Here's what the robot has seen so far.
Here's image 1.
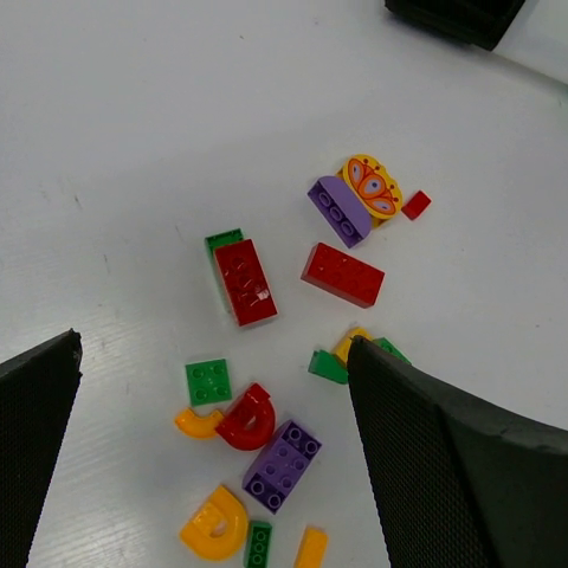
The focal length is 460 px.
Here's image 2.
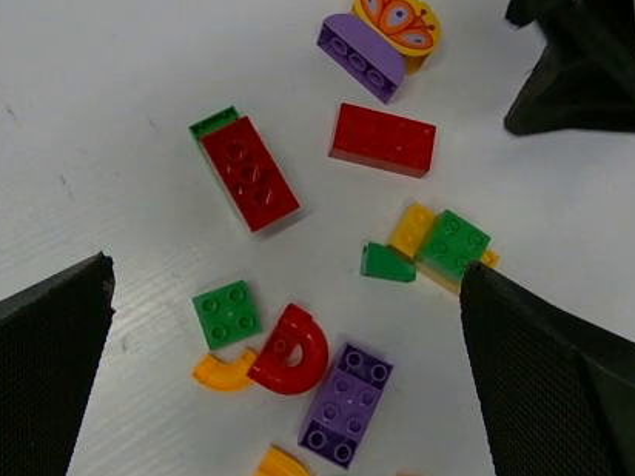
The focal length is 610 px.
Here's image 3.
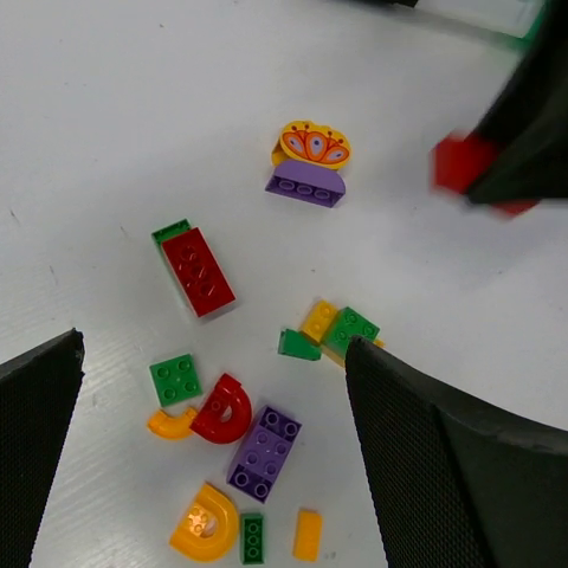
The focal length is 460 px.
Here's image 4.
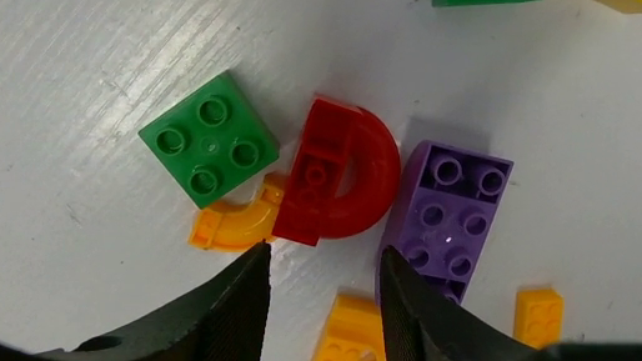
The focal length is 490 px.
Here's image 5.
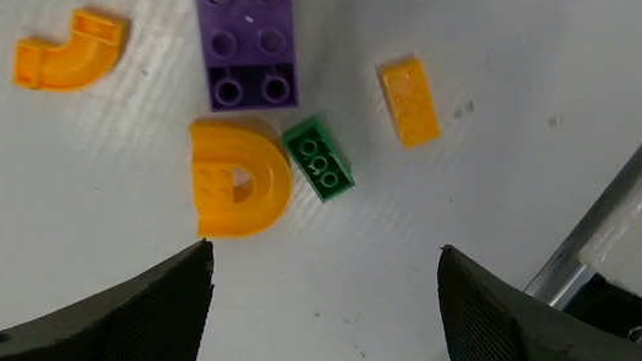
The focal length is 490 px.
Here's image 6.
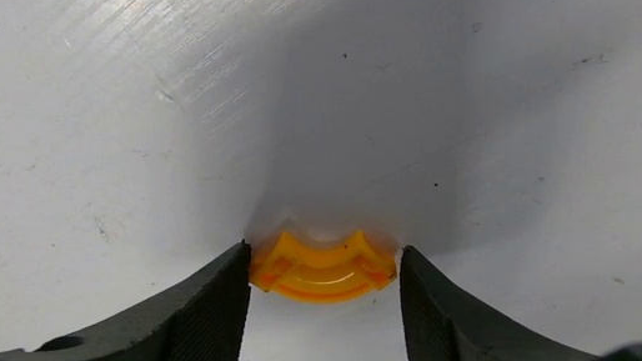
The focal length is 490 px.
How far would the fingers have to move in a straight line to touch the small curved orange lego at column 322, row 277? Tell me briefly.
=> The fingertips are 0.3 inches from the small curved orange lego at column 322, row 277.
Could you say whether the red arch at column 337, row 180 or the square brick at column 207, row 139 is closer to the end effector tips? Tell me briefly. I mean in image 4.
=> The red arch — that one's closer.
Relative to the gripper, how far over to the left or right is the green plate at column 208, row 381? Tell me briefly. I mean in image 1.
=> I'd say 0.5 inches to the left.
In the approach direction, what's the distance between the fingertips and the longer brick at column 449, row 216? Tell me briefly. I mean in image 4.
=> That'd be 0.9 inches.
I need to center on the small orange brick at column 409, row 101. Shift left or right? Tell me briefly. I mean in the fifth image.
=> Should be right.
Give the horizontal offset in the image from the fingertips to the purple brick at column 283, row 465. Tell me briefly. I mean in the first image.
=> Roughly 1.8 inches to the right.
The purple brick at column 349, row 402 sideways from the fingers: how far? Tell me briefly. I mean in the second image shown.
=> Maybe 1.1 inches to the right.
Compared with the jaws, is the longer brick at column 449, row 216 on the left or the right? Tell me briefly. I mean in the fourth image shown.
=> I'm going with right.
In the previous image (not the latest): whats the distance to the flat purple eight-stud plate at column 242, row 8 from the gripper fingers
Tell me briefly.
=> It's 3.3 inches.
